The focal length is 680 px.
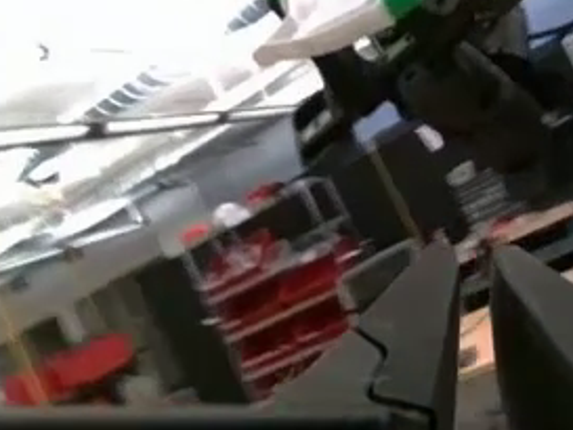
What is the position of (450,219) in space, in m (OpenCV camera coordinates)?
(1.259, 0.035, 5.108)

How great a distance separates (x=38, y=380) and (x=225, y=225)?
2.95 m

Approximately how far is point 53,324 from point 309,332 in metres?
1.84

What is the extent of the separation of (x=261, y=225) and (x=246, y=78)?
3.995 ft

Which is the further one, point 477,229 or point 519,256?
point 477,229

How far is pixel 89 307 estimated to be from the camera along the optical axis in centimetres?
543.0

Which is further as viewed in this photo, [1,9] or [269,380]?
[269,380]

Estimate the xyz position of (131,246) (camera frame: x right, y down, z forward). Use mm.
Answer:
(-1167, 232, 5633)

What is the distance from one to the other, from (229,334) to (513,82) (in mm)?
5419

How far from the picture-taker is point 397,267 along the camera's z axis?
346.6 cm

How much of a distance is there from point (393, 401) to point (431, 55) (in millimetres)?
344

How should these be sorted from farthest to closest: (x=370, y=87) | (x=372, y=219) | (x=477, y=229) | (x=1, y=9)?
(x=372, y=219)
(x=477, y=229)
(x=1, y=9)
(x=370, y=87)

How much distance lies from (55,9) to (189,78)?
4.618 feet

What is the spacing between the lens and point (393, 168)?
5306 millimetres

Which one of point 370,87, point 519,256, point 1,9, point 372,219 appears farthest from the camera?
point 372,219

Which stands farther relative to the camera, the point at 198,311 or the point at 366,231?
the point at 198,311

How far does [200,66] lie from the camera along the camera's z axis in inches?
186.29

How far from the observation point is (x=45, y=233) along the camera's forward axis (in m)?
5.33

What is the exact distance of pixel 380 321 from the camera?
7.8 cm

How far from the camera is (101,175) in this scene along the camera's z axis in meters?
5.23

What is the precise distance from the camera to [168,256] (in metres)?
5.88

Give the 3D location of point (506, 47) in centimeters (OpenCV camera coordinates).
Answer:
(15.3, -11.7, 45.0)

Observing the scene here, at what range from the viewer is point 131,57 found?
431.7 centimetres
